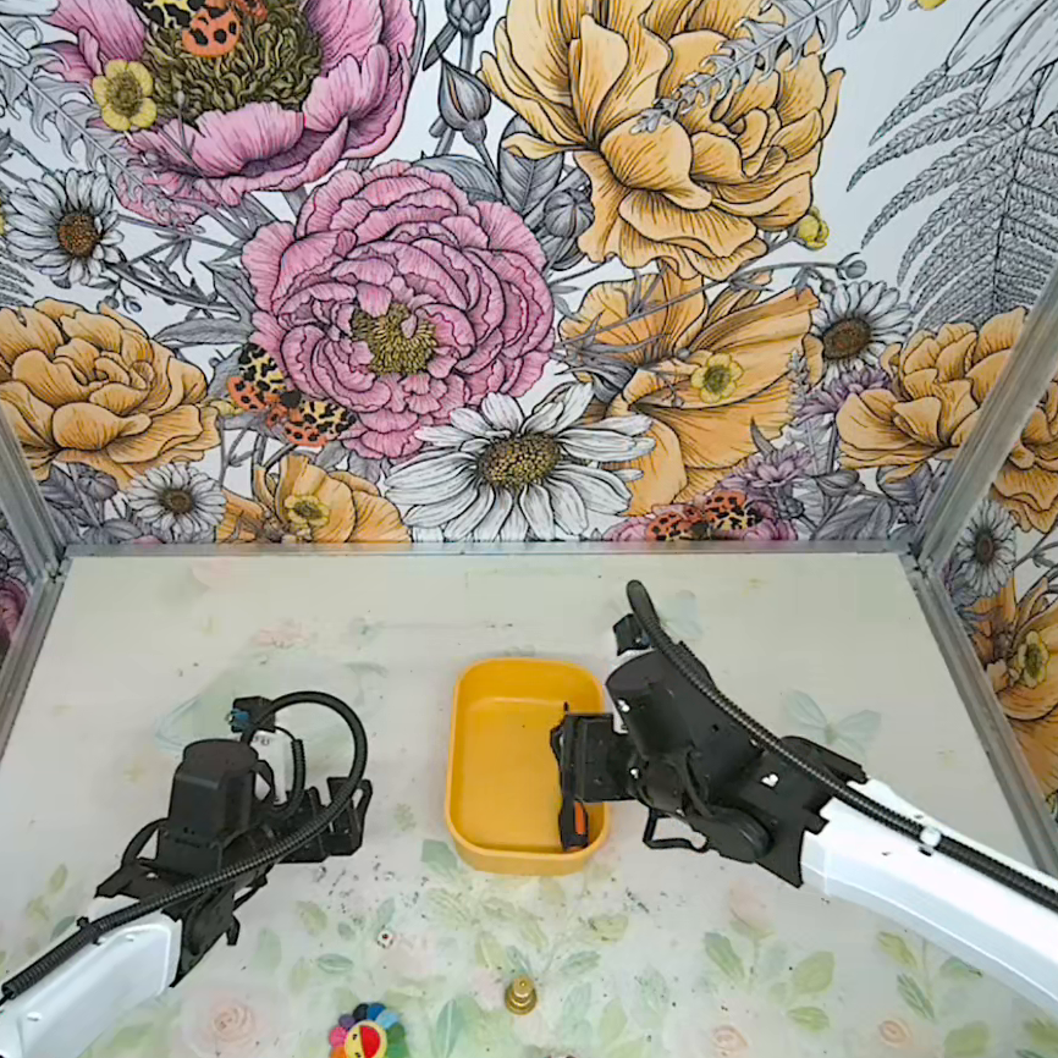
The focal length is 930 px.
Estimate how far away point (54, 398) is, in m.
1.098
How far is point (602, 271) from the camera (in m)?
0.983
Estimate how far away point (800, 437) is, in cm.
115.4
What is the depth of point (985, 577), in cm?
116.8
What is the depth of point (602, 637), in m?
1.156
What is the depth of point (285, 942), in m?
0.899
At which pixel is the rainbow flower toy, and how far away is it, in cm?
(368, 1043), 82.5 cm
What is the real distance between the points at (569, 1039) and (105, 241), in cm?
90.7
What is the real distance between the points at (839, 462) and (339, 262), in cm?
66.9
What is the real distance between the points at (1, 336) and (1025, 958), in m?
1.093
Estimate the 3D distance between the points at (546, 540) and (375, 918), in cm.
58.8
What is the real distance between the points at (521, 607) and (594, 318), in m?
0.362
